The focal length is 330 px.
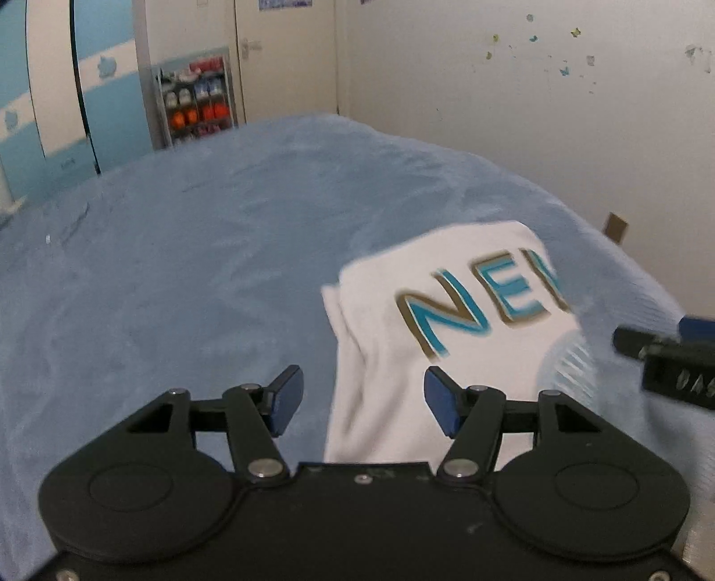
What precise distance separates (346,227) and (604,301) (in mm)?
331

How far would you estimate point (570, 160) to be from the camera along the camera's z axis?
106.9cm

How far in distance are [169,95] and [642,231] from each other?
2.778 m

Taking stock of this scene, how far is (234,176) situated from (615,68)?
4.016 ft

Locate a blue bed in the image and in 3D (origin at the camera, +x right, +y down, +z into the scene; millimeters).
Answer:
(188,250), at (-256, -56, 413)

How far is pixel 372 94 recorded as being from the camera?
2142 mm

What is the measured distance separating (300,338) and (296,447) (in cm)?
10.5

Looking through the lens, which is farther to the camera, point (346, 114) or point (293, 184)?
point (346, 114)

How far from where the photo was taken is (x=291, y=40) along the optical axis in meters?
2.067

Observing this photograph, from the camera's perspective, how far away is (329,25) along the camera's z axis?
2.107 metres

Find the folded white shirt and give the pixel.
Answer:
(402, 358)

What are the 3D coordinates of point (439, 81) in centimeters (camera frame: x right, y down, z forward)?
(36.2, -114.7, 155.0)

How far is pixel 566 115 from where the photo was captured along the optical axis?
0.999 meters

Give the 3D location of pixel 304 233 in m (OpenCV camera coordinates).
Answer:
(-0.091, -0.077, 0.431)

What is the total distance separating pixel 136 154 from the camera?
160.6 centimetres

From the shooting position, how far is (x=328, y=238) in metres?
0.420

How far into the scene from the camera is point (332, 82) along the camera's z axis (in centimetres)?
243.0

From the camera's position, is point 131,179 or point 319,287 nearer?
point 319,287

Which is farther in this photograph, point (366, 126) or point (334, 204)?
point (366, 126)
